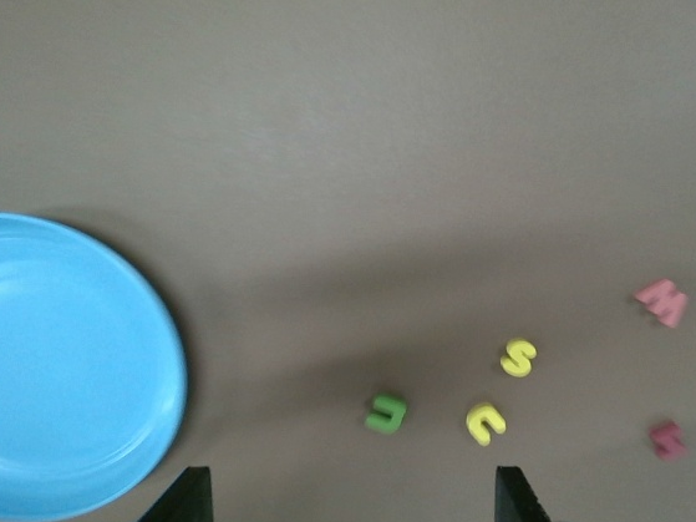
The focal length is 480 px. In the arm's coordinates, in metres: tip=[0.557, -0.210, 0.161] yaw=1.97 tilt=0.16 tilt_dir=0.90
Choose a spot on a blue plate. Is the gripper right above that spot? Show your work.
Blue plate: pixel (84, 358)
Spot straight below the gripper: (350, 329)
Gap right in the picture: about -0.174 m
Gap up in the picture: about -0.010 m
Picture right, in the arm's axes = (cos(yaw), sin(yaw)) = (cos(1.97), sin(1.97)) = (-0.389, 0.921)
Picture up, in the arm's axes = (-sin(yaw), cos(yaw)) = (-0.921, -0.389)
Move = gap right * picture right + gap up * picture up = -0.174 * (-0.389, 0.921) + (-0.010) * (-0.921, -0.389) = (0.077, -0.156) m
New position = tip + move = (0.557, -0.210) + (0.077, -0.156) = (0.634, -0.366) m
Distance to move = sqrt(0.077^2 + (-0.156)^2) = 0.174 m
Lined up (within 0.02 m)? 0.174 >= 0.02, so no
